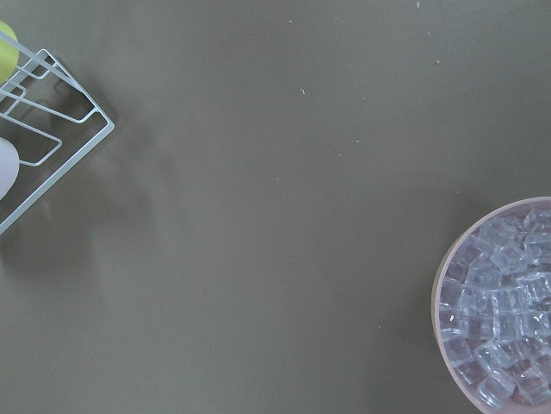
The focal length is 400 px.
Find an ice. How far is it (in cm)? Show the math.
Pixel: (496, 388)
Endpoints: (485, 378), (507, 400)
Span in the image = √((507 − 485)² + (400 − 378)²) = 31 px
Actual span ≈ 2.7 cm
Distance from the camera = focal length × actual span ÷ span in the image = 400 × 2.7 ÷ 31 = 34.8 cm
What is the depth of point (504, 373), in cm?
35.6
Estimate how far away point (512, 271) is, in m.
0.363
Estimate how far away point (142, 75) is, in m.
0.476
